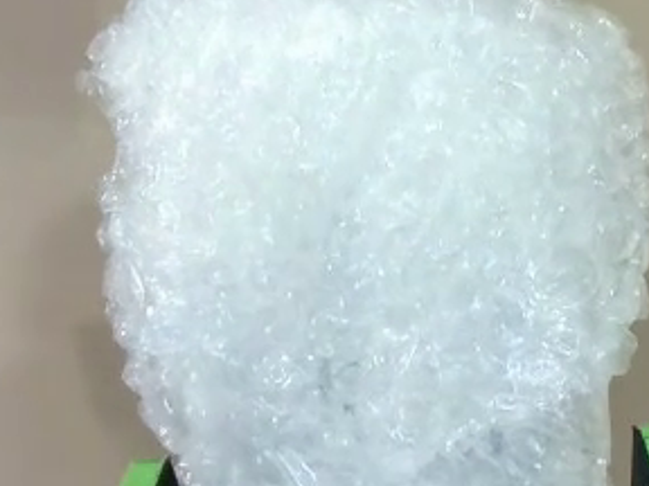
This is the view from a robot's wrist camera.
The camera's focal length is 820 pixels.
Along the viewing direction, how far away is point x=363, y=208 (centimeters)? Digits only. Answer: 13
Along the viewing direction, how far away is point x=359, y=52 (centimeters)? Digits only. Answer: 12
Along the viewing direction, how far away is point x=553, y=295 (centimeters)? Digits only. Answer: 13
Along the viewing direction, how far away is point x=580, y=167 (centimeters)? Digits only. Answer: 12
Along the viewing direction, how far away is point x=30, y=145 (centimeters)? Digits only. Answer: 20
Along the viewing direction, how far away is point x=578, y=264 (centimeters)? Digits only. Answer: 13
